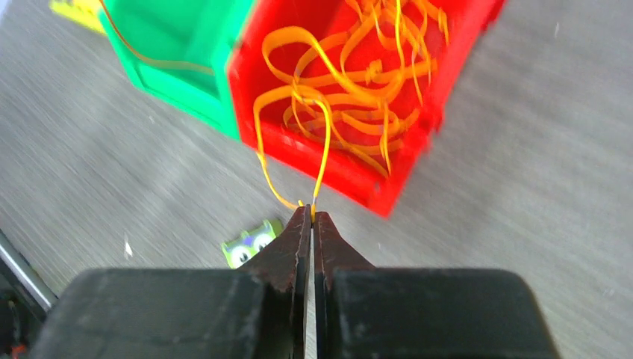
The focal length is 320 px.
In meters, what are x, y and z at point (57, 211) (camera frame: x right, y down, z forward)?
(-0.281, 0.033, 0.343)

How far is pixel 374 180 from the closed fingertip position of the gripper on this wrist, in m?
0.059

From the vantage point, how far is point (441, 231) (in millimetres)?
224

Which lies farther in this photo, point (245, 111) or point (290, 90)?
point (290, 90)

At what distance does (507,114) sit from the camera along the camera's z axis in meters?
0.215

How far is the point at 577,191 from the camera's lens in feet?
0.659

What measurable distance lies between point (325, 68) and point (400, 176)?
11.1cm

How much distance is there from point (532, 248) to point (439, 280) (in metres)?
0.216

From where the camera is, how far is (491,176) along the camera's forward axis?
21.6 centimetres

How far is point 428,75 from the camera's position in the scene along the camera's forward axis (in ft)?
0.734

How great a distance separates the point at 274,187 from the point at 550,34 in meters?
0.221

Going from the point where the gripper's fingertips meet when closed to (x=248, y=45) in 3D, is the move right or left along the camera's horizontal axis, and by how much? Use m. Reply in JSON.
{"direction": "left", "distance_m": 0.037}

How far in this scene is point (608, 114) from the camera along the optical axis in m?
0.198

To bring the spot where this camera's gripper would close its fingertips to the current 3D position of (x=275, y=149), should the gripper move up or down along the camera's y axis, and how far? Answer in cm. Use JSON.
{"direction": "up", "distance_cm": 3.8}

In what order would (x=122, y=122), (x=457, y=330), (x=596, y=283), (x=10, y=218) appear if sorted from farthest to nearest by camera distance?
(x=10, y=218)
(x=122, y=122)
(x=596, y=283)
(x=457, y=330)

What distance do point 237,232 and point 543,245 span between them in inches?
8.85

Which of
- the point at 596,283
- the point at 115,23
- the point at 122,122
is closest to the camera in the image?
the point at 596,283

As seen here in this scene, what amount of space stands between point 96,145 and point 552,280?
0.410 m

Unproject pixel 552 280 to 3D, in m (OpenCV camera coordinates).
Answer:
(0.149, 0.063, 0.203)

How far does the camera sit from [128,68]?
0.852ft

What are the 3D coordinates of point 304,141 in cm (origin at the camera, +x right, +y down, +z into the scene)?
(-0.9, -2.5, 20.8)

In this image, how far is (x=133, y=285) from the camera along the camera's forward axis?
0.033 metres

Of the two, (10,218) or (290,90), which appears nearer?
(290,90)

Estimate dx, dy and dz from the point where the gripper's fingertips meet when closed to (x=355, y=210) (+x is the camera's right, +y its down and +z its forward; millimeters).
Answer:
(31, 6, 94)

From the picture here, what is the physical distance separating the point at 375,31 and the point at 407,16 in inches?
0.96

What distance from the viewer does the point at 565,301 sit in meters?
0.200

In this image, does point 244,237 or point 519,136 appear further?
point 244,237
